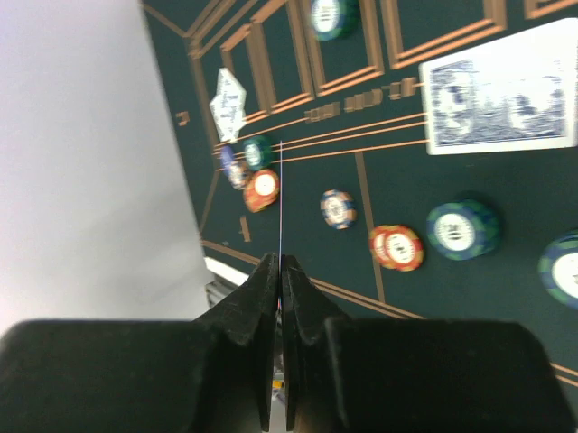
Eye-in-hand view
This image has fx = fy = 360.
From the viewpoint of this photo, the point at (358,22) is 27.8 centimeters away.
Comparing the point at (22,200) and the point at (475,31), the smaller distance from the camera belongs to the point at (475,31).
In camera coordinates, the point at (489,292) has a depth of 24.6 centimeters.
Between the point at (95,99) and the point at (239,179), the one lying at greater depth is the point at (95,99).
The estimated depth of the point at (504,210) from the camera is 22.2 centimeters.
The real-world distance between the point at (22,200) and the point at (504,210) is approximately 79.8 centimeters.
